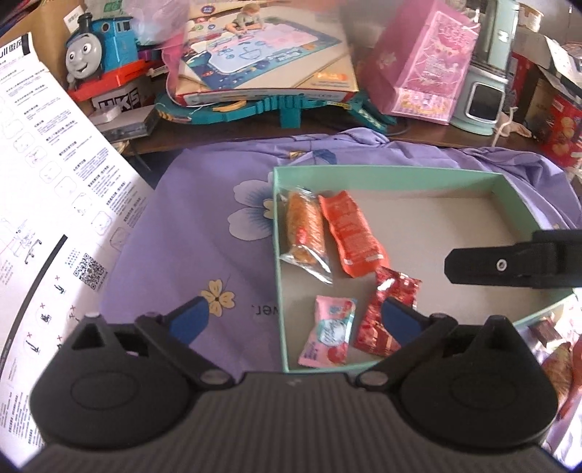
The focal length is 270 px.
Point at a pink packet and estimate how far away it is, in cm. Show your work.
Location: (327, 331)
Opposite edges: (312, 329), (350, 336)
Size in the image = √((350 − 312)² + (336 − 329)²) = 39 px
True size ≈ 3.6 cm
Distance = focal length × true size / size in the image = 270 × 3.6 / 39 = 24.9 cm
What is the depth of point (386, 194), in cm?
36.8
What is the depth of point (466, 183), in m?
0.36
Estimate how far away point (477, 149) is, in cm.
48.1
